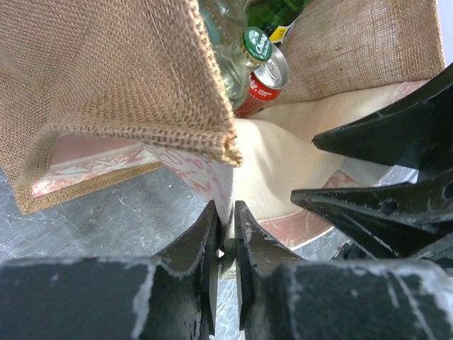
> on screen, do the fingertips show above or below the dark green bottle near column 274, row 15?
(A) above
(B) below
B
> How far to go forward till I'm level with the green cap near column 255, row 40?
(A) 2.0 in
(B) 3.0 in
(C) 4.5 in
C
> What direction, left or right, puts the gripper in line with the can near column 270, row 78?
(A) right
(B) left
A
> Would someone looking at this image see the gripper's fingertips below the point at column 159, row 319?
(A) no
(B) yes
A
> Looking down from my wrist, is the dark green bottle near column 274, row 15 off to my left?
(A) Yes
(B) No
B
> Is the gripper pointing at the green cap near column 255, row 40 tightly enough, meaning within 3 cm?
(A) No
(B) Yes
A
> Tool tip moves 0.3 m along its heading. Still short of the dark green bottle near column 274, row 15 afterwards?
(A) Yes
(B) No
B
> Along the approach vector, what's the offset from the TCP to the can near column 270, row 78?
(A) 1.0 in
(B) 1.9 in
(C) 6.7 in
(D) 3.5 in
C
